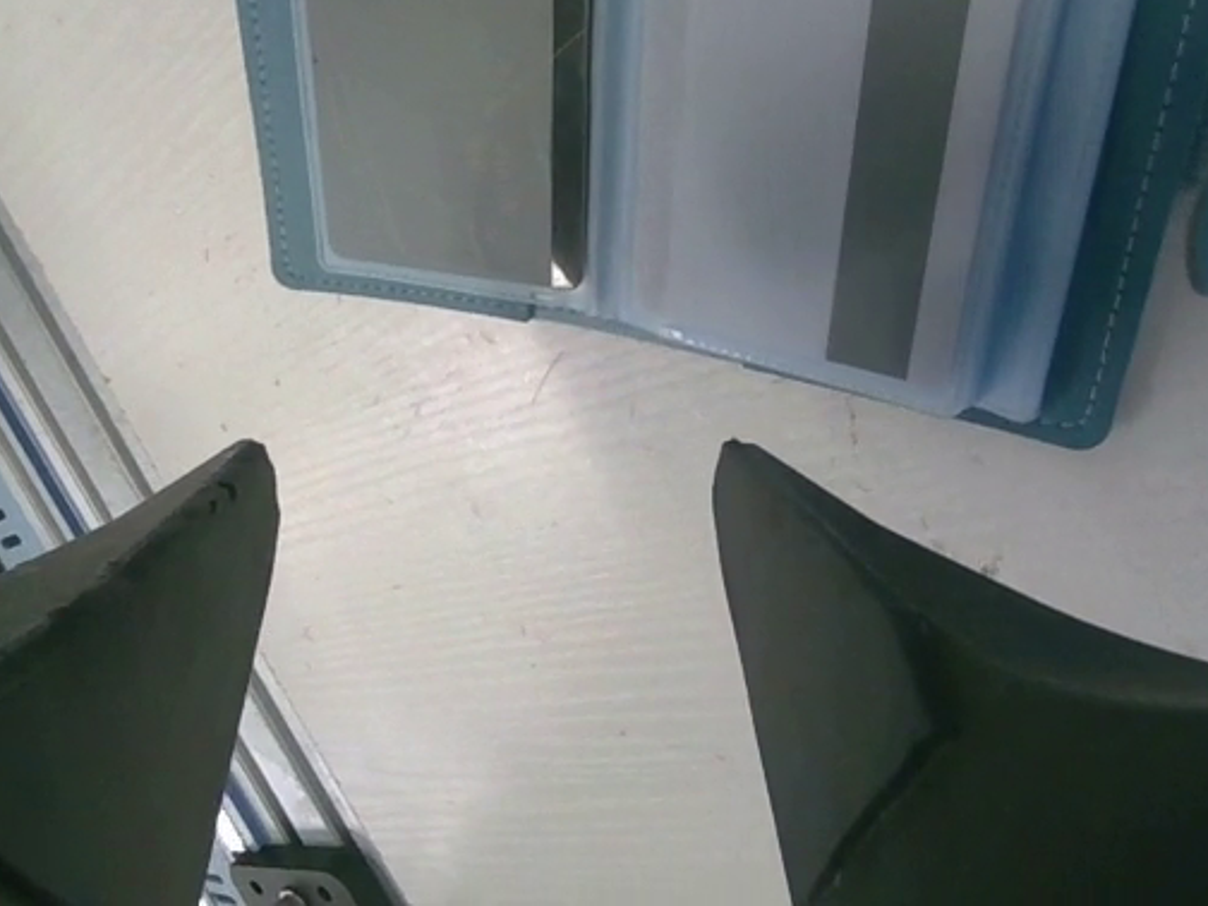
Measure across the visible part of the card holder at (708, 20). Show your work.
Physical size ≈ 15.4 cm
Opposite edges: (255, 100), (1202, 100)
Size in the image = 1202 − 255 = 947 px
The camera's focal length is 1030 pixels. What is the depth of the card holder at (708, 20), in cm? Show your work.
Depth = focal length × physical size / size in the image = 1030 × 15.4 / 947 = 16.7 cm
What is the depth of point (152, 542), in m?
0.101
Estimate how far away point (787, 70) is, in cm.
15.2
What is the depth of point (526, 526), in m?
0.232
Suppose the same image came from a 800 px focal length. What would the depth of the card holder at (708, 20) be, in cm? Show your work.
Depth = focal length × physical size / size in the image = 800 × 15.4 / 947 = 13.0 cm
